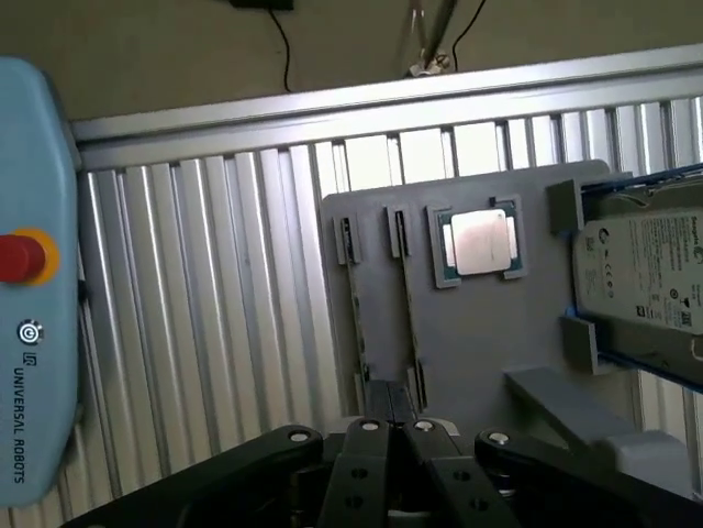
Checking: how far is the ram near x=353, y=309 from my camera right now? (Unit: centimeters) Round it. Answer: ~30 cm.
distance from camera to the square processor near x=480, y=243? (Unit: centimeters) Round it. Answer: ~29 cm.
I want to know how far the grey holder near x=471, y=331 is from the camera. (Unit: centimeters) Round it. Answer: ~31 cm.
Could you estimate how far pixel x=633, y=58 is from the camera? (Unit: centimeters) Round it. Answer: ~31 cm.
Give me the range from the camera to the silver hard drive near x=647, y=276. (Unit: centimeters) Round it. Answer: ~23 cm.
